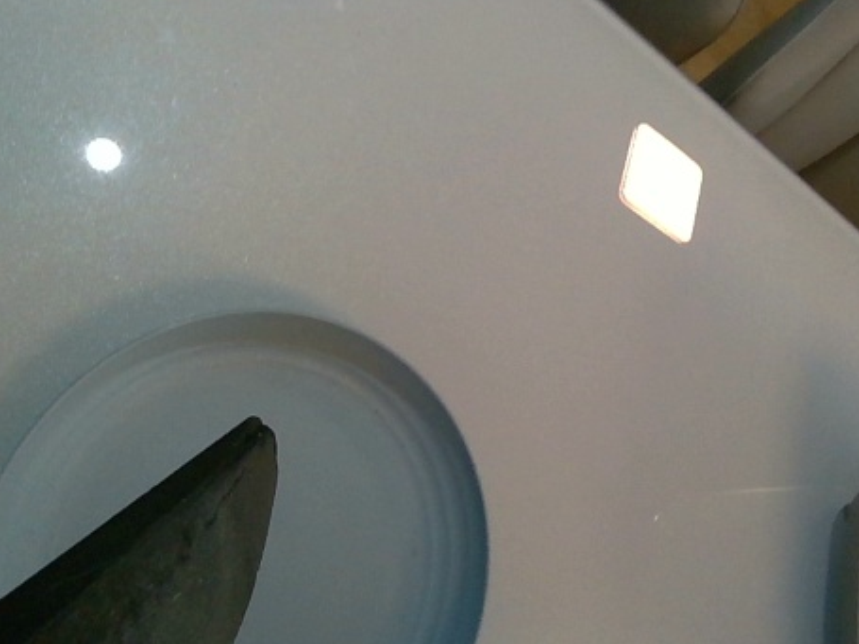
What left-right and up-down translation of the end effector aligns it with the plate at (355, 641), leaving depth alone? 79mm to the left, then 233mm down
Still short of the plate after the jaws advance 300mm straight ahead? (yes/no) no
